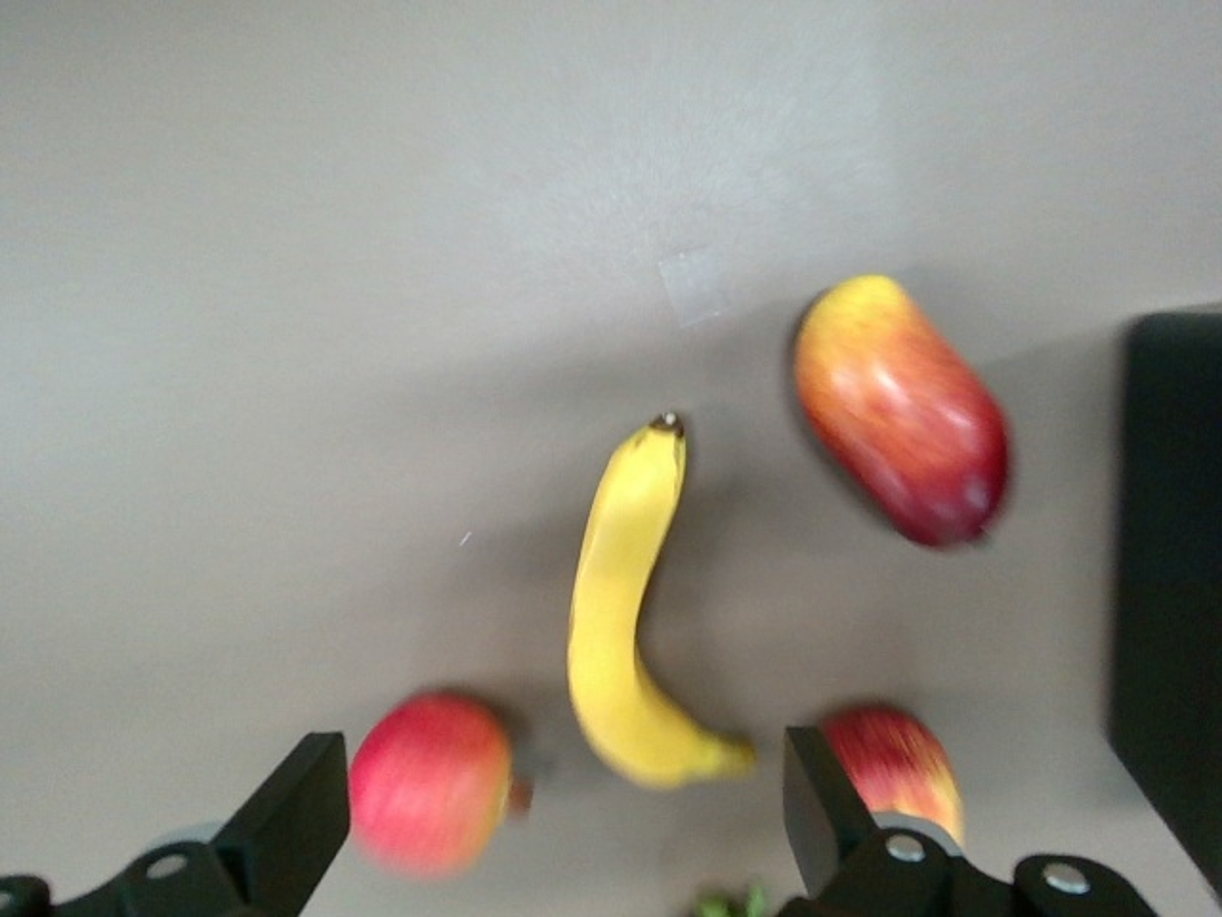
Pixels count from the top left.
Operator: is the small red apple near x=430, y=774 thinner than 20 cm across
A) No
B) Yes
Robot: B)
